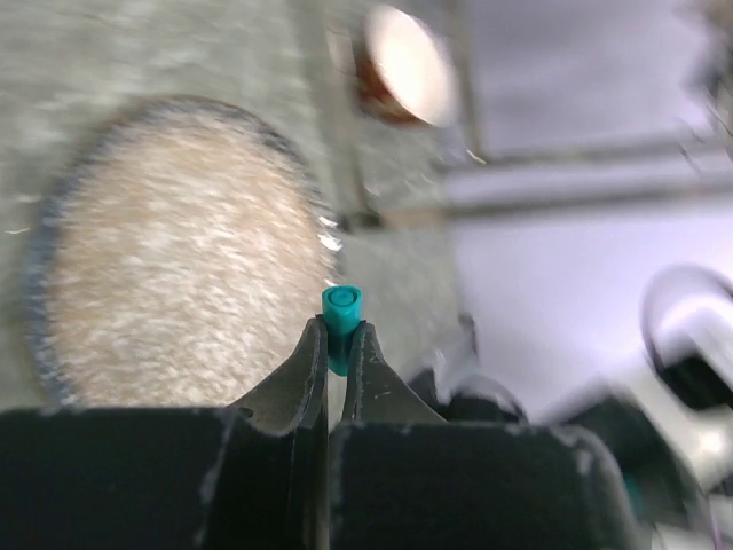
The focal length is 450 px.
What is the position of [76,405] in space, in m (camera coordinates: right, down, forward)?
(-0.163, 0.072, 0.250)

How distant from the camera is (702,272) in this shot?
0.618 m

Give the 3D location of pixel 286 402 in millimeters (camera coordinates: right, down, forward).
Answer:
(-14, 23, 81)

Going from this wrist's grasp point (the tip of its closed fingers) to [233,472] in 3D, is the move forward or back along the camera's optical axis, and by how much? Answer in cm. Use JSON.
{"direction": "back", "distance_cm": 10.9}

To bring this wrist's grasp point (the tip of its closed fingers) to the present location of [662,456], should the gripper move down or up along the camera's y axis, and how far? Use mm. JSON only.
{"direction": "down", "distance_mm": 74}

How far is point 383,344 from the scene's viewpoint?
1.834ft

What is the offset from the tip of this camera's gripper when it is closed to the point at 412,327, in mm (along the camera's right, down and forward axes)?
(73, 51, 476)

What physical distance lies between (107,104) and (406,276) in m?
0.409

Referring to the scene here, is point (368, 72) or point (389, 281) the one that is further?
point (389, 281)

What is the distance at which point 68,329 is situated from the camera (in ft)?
0.825

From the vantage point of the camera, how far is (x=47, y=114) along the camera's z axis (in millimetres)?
254

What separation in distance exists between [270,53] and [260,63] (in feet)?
0.063

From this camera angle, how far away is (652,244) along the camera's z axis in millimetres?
637

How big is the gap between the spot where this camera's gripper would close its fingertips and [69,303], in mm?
193

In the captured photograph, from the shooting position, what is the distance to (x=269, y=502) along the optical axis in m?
0.054

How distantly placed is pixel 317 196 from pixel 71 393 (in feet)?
0.837

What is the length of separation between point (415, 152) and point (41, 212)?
1.588 ft

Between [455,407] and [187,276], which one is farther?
[455,407]

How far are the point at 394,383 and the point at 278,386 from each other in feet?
0.077

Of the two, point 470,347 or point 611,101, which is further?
point 470,347

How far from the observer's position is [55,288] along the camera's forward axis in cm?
24.5

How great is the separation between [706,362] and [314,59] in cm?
40.5

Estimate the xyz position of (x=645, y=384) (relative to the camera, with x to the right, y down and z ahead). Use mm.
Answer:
(156, 59, 247)

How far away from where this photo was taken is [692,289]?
62.7 cm

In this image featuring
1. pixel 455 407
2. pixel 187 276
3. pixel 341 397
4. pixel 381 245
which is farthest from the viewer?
pixel 381 245

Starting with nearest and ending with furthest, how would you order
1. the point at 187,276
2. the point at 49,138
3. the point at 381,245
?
the point at 49,138 < the point at 187,276 < the point at 381,245

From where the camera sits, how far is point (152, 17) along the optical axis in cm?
30.8
